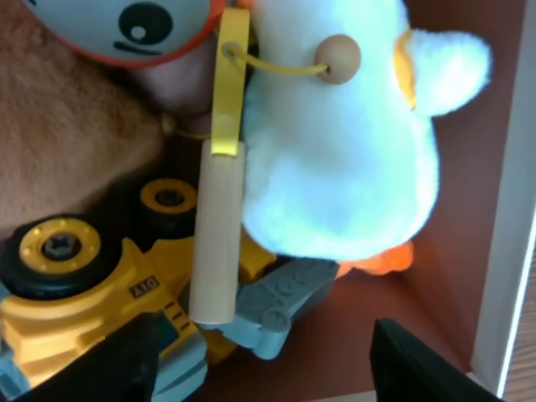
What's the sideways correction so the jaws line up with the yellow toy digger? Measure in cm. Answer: Left: 5.5 cm.
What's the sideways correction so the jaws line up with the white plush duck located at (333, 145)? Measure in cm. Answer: Right: 1.9 cm.
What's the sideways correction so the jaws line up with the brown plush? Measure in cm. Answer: Left: 6.5 cm.
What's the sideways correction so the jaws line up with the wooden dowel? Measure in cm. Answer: Left: 1.6 cm.
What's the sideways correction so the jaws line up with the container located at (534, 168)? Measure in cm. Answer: Right: 7.0 cm.
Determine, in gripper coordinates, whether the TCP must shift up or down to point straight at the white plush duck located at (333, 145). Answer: Up.
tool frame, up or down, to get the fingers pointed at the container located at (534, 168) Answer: Up.
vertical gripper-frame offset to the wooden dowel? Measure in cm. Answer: Up: 1.2 cm.
